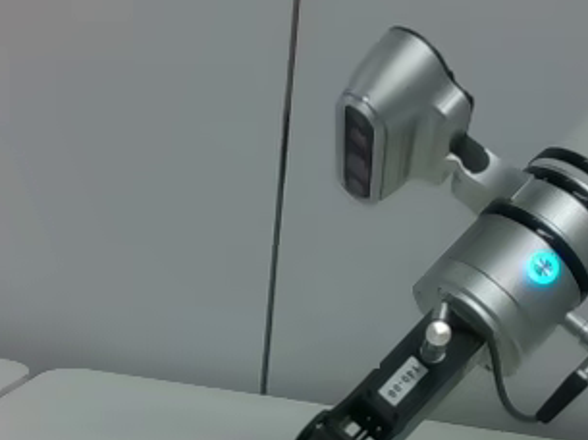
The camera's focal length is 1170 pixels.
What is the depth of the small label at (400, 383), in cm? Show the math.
True size ~ 2.0 cm
Endpoints: (386, 400), (420, 363)
Size in pixels = sqrt((420 - 386)**2 + (400 - 363)**2) = 50 px
Distance = focal length * true size / size in pixels = 1170 * 2.0 / 50 = 46.8 cm
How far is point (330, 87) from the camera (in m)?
0.792
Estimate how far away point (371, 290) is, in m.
0.821
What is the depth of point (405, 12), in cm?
76.9
